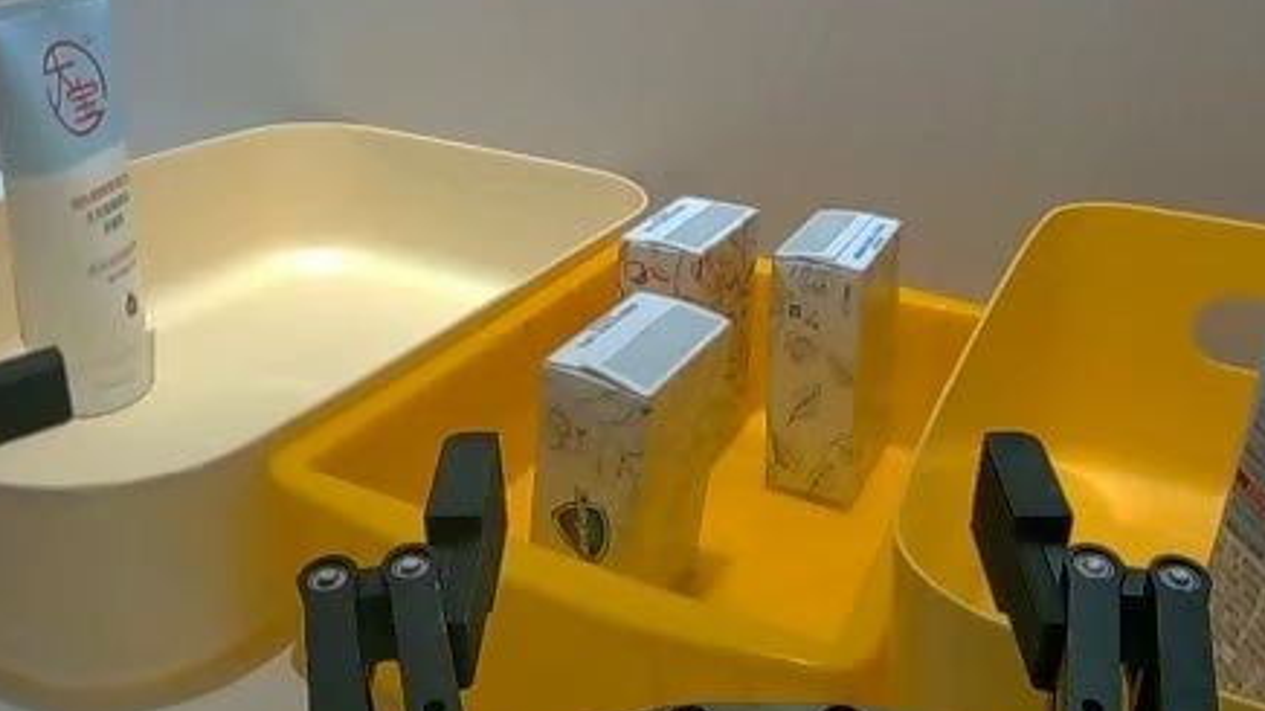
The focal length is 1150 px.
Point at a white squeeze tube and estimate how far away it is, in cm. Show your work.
Position in the image: (44, 39)
Endpoints: (8, 209), (129, 194)
Apparent span = sqrt((129 - 8)^2 + (209 - 194)^2) = 122 px
Real span: about 4.7 cm
Depth = focal length * real span / apparent span = 1150 * 4.7 / 122 = 44.3 cm
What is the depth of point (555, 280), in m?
0.47
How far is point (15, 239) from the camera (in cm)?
44.8
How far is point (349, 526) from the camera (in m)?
0.31
